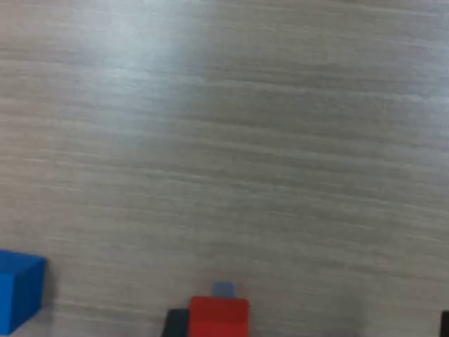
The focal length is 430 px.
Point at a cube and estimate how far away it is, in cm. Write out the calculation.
Position in the image: (22, 270)
Edges: (22, 253), (22, 324)
Size in the image = 324 - 253 = 71 px
Actual size ≈ 2.9 cm
Distance = focal length · actual size / size in the image = 430 · 2.9 / 71 = 17.6 cm
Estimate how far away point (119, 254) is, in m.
0.190
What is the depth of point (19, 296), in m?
0.172
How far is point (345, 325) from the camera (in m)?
0.185
